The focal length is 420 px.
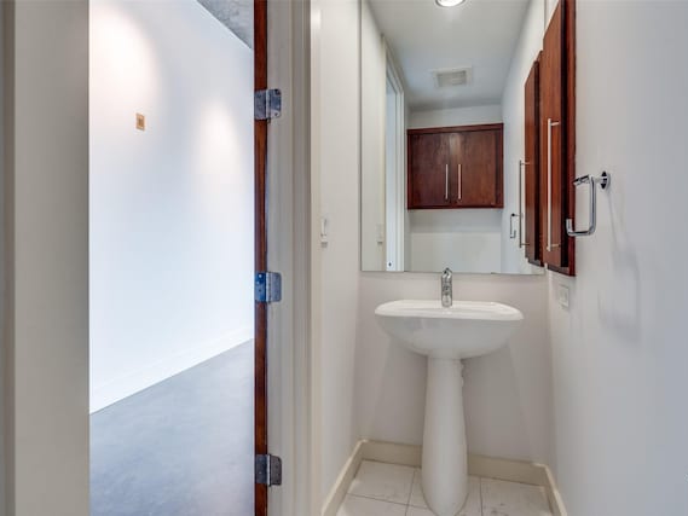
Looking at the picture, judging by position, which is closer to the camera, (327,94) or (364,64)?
(327,94)

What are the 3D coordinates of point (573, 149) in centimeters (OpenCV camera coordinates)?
(75, -35, 138)

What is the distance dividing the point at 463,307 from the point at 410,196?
675mm

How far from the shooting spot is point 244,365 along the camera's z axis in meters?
3.64

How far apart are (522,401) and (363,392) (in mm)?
751

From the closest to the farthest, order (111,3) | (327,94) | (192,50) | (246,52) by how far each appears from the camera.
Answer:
(327,94) → (111,3) → (192,50) → (246,52)

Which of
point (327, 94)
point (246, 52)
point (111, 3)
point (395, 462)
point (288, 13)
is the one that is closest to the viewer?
point (288, 13)

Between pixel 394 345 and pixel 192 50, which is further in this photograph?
pixel 192 50

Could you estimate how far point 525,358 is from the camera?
6.43ft

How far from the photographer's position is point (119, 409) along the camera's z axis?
2.65m

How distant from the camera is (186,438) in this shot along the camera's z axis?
228 centimetres

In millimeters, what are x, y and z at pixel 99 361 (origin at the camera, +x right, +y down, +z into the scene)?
(-1562, 664, 2664)

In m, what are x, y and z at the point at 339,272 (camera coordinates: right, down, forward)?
(-0.02, 0.06, 1.80)

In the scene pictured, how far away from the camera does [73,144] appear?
511mm

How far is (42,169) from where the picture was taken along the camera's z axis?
47 cm

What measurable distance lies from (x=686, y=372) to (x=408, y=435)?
5.08ft

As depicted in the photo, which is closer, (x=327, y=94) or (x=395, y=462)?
(x=327, y=94)

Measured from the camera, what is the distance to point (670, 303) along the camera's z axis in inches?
31.5

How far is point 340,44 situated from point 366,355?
146cm

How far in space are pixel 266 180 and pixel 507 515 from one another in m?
1.62

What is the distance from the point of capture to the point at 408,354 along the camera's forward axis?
6.92ft

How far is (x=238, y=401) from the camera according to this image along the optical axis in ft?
9.20

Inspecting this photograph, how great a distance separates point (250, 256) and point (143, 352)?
1.91 m
